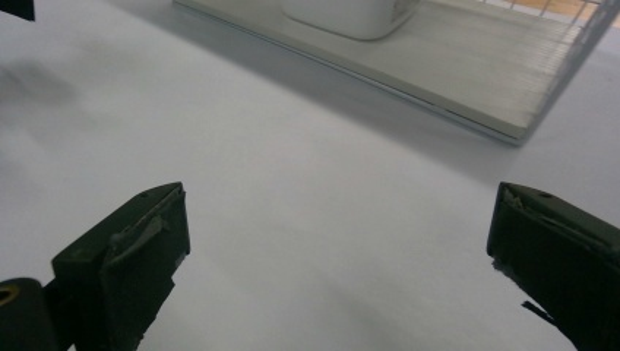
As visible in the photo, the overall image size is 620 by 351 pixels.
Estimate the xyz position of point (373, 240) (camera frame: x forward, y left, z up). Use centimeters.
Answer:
(18.0, -3.6, -3.7)

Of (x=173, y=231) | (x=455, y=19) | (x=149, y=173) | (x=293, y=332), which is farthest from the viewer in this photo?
(x=455, y=19)

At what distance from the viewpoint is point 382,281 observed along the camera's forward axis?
0.165 m

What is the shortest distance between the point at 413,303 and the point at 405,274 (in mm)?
15

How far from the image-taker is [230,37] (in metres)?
0.321

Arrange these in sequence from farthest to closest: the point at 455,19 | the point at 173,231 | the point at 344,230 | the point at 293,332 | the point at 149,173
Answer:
the point at 455,19
the point at 149,173
the point at 344,230
the point at 293,332
the point at 173,231

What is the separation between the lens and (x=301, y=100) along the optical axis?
25.6 centimetres

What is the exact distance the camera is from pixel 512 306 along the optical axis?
15.4 cm

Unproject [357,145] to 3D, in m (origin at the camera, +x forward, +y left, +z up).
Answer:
(0.223, -0.034, 0.021)

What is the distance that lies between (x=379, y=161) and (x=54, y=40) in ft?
1.197

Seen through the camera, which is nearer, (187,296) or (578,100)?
(187,296)

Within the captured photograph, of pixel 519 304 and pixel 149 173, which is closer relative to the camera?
pixel 519 304

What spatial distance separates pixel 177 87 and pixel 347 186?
17.8 cm

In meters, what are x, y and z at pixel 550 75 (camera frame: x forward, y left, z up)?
(0.233, -0.178, 0.074)

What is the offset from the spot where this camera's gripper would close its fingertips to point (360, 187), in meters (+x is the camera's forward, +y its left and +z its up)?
(0.089, -0.023, -0.002)

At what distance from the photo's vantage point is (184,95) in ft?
0.880

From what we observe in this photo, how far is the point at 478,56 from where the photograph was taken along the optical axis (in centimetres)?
25.1

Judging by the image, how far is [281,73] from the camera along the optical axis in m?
0.279

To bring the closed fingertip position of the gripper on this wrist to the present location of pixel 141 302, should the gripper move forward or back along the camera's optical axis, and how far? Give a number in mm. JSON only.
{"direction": "back", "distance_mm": 45}

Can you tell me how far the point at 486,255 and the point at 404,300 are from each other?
53mm

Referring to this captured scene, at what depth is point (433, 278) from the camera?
0.165 meters

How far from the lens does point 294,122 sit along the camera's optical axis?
24.1 cm

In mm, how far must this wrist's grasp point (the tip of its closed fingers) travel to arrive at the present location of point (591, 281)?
70

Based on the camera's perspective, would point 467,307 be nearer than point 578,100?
Yes

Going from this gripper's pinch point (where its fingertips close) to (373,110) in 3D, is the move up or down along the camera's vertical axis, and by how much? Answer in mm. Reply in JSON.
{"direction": "up", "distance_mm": 56}

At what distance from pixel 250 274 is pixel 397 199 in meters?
0.096
